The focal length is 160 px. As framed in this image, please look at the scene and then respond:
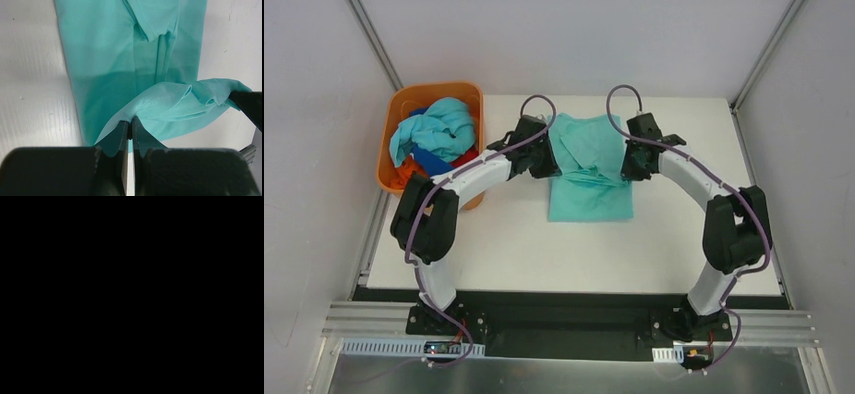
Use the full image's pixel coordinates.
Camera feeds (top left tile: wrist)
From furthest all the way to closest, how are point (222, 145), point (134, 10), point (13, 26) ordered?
point (222, 145) > point (134, 10) > point (13, 26)

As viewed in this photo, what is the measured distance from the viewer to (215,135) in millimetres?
435

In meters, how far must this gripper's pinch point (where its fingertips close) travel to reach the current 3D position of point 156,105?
0.038

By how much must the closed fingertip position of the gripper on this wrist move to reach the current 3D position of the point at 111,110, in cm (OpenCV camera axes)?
(-2.4, -0.4, 8.4)

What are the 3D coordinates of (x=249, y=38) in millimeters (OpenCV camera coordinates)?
(295, -155, 383)

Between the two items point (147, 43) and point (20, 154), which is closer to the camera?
point (20, 154)

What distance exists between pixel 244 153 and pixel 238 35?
1.543ft

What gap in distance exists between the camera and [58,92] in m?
0.201

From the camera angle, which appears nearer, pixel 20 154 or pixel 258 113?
pixel 20 154

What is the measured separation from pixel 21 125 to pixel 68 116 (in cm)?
5.5

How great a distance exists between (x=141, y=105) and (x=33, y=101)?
12.9 centimetres

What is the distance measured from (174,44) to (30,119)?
0.756ft

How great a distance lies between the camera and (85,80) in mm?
207

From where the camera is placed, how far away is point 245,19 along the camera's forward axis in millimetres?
352

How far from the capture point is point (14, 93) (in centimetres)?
17.9

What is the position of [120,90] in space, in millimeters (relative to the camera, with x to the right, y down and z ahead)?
(-13, -16, 234)

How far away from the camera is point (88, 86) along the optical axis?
0.211m

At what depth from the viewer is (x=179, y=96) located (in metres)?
0.179

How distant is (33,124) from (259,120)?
290mm

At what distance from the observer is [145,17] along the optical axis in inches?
8.22

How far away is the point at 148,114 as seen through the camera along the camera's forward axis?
0.551ft

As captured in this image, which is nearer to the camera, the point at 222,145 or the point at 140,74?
the point at 140,74

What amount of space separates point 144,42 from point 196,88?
0.328ft

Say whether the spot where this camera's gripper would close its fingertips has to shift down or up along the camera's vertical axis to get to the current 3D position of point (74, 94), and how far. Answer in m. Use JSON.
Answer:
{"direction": "up", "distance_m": 0.027}

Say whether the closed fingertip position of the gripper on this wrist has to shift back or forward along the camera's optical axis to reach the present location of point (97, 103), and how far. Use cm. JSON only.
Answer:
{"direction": "forward", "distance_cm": 7.3}

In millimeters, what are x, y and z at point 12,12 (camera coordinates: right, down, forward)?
(-114, -88, 157)

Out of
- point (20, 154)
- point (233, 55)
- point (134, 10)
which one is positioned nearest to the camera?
point (20, 154)
